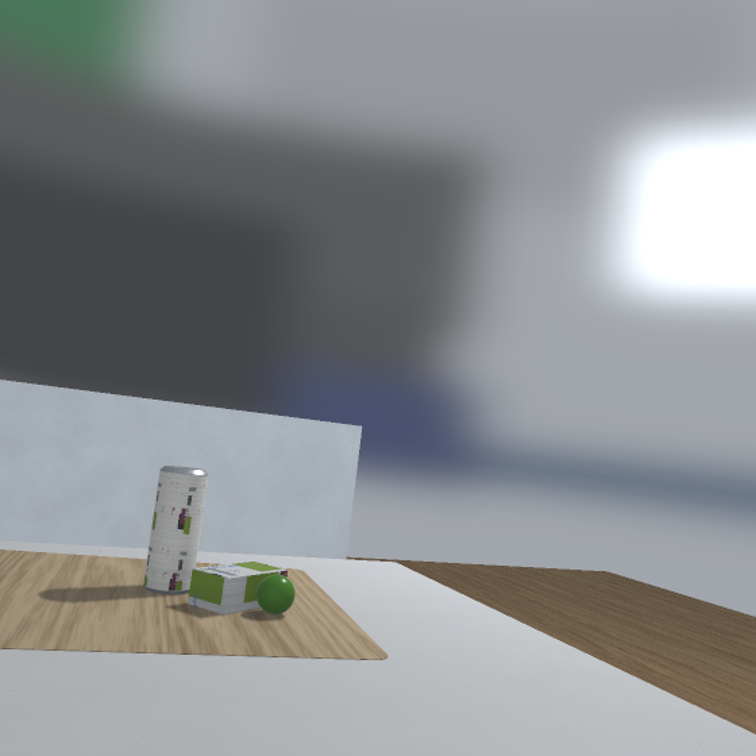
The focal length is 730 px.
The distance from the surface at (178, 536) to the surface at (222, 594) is 0.093 meters.
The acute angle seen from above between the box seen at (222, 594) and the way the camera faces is 32 deg.
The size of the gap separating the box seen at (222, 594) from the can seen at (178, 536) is 0.032 meters.
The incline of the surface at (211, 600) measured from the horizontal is 90 deg.
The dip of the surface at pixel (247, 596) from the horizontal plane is 90 deg.
